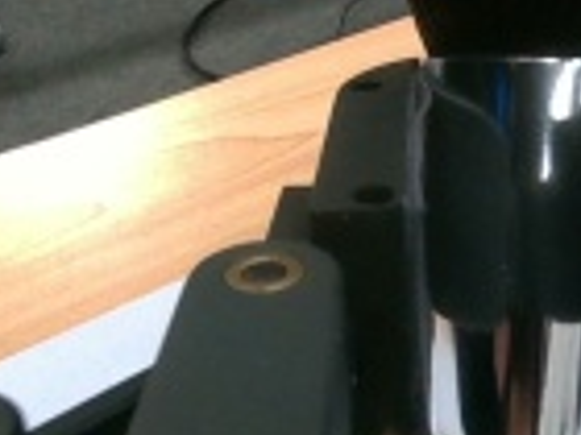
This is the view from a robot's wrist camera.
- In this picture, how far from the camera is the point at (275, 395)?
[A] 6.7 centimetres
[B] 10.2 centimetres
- A
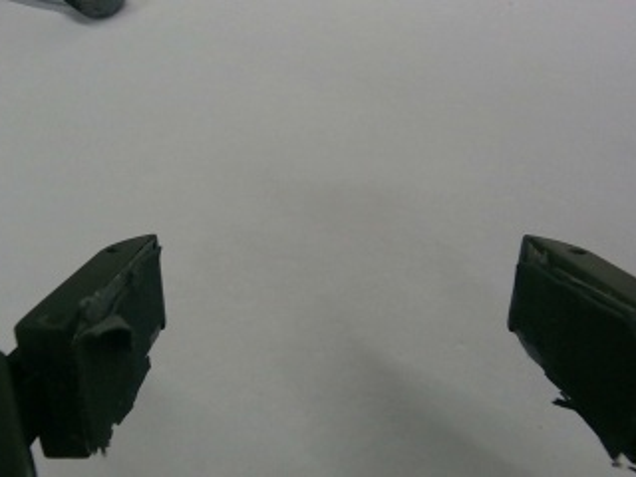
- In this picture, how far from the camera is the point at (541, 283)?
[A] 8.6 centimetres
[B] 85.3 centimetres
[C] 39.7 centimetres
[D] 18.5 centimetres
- A
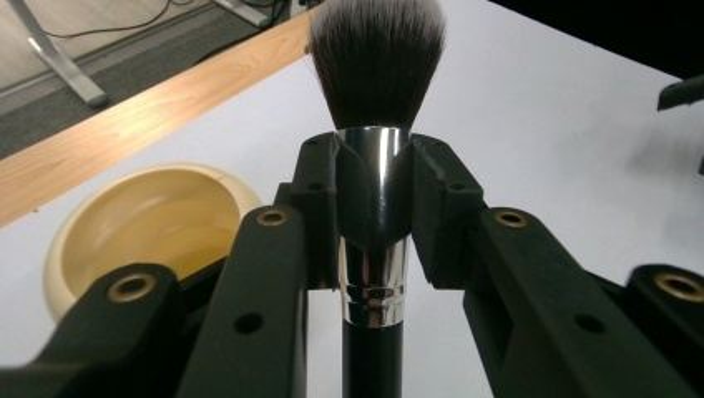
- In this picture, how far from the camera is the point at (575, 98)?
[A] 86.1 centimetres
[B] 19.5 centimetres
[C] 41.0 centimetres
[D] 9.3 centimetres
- C
